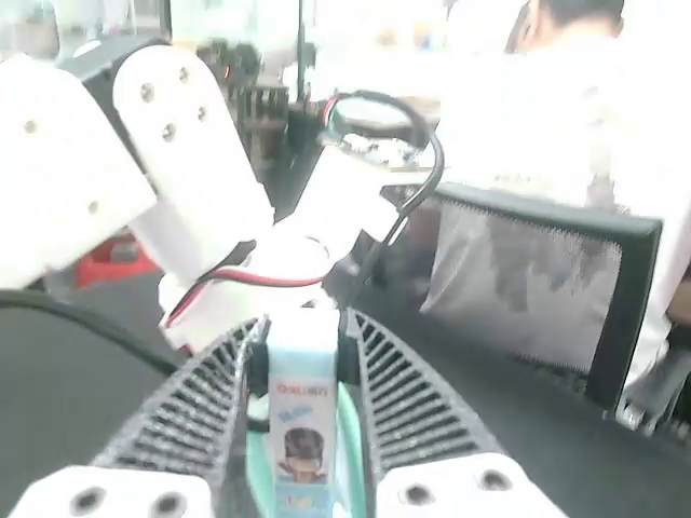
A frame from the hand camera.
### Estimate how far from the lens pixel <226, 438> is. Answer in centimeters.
The depth is 8.7 cm.

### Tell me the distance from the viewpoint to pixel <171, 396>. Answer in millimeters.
The depth is 95 mm.

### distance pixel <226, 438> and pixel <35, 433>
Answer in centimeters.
I get 43.7 cm.

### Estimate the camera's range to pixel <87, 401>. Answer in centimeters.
46.4 cm, roughly.

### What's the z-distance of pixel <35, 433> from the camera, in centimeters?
Around 42.7 cm.

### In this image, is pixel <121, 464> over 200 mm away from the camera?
no

